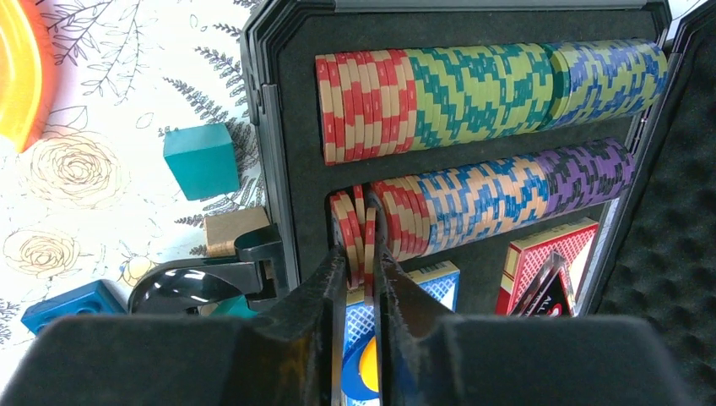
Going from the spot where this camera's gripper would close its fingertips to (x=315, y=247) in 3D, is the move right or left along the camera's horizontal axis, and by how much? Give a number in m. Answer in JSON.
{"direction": "left", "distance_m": 0.018}

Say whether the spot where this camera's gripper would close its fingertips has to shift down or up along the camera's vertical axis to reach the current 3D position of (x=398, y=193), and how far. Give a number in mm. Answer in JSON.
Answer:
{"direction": "up", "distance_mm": 24}

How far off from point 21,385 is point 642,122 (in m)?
0.263

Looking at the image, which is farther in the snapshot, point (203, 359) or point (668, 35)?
point (668, 35)

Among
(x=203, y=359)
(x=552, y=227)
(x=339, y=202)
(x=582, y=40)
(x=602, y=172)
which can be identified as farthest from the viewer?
(x=552, y=227)

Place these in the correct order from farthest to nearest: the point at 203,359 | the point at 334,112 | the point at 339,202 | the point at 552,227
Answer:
the point at 552,227, the point at 339,202, the point at 334,112, the point at 203,359

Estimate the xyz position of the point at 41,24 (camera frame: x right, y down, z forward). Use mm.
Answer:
(-110, -63, 125)

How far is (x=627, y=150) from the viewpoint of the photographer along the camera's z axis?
0.696 ft

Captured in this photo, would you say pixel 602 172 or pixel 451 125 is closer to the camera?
pixel 451 125

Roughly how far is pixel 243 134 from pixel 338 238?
7.2cm

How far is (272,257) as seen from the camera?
15.2 cm

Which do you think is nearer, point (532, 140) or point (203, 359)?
point (203, 359)

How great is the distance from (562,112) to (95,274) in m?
0.228

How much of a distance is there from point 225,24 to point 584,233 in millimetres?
224

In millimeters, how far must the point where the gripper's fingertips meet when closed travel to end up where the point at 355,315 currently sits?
37

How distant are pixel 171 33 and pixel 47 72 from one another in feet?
0.148

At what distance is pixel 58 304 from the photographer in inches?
6.52

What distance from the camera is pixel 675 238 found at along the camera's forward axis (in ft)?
0.738

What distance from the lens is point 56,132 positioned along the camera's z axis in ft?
0.474

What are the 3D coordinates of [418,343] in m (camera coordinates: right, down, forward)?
(0.007, 0.016, 0.044)

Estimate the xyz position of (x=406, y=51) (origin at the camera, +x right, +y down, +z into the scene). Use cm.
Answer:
(1.6, -5.6, 13.2)

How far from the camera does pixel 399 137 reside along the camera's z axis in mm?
132

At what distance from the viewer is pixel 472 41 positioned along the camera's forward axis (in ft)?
0.472

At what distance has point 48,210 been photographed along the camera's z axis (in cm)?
15.5

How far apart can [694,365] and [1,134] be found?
38.6 centimetres

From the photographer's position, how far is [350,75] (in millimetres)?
120

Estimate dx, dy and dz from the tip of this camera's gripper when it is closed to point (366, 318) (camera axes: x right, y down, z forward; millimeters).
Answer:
(3, 34, 23)
